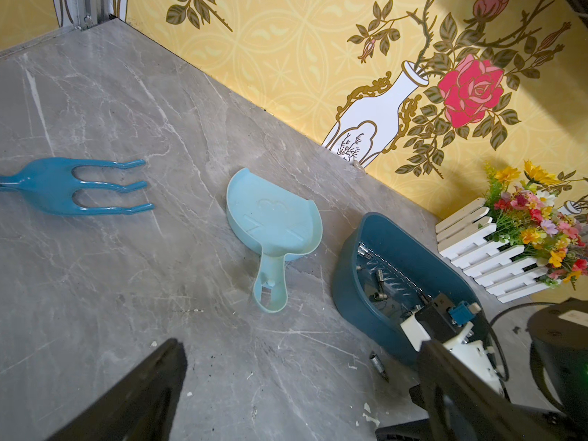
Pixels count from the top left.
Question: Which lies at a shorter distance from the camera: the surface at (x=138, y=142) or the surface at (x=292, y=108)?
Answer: surface at (x=138, y=142)

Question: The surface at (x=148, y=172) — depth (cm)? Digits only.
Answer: 30.2

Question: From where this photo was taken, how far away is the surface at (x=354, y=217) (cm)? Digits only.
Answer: 46.6

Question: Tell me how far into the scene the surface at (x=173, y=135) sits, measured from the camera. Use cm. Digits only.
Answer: 35.1

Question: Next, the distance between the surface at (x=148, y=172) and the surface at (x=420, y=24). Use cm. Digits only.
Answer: 47.5

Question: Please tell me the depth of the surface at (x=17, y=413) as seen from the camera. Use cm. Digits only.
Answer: 16.8

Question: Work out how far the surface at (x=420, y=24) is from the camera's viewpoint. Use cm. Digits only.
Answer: 40.1

